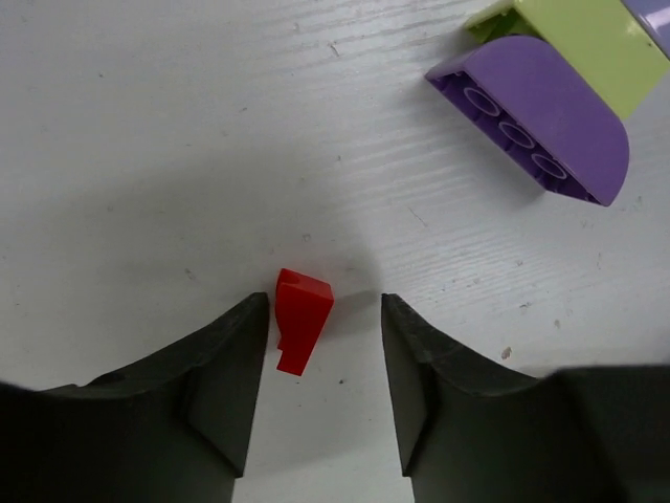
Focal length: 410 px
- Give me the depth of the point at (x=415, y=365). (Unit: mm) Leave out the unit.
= 83
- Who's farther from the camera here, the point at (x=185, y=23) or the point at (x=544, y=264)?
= point at (x=544, y=264)
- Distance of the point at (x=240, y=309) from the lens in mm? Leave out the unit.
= 125
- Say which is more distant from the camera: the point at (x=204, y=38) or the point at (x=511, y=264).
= point at (x=511, y=264)
